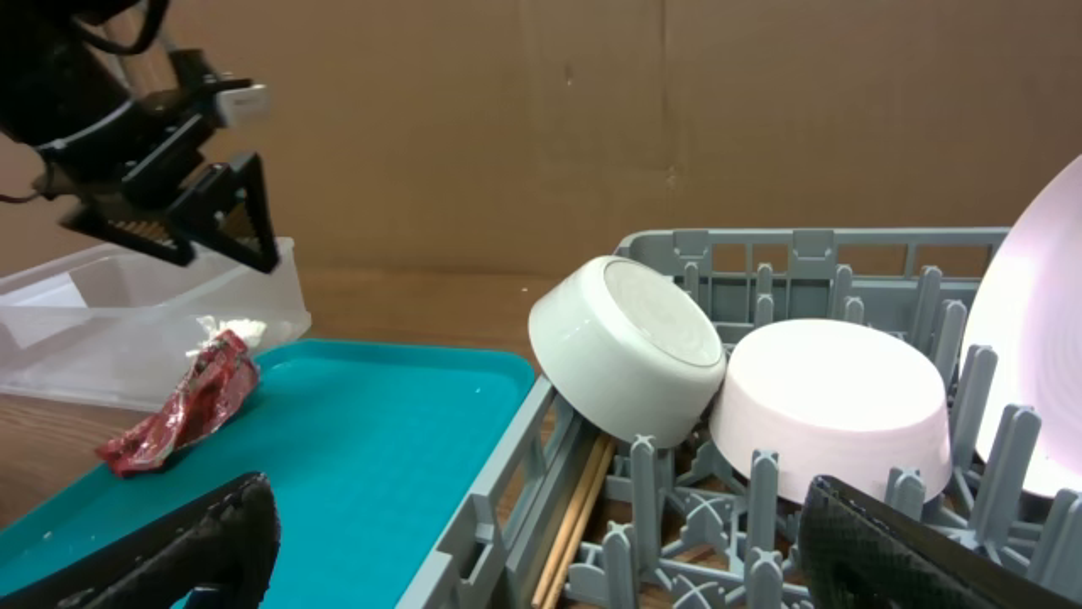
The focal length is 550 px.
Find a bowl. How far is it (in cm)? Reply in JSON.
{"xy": [626, 340], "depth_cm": 26.7}
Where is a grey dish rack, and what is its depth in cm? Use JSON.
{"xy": [479, 572], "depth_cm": 20.9}
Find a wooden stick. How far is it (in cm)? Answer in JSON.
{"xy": [572, 513], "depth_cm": 29.0}
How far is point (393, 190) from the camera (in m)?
0.729
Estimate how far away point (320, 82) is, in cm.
70.3
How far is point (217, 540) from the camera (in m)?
0.078
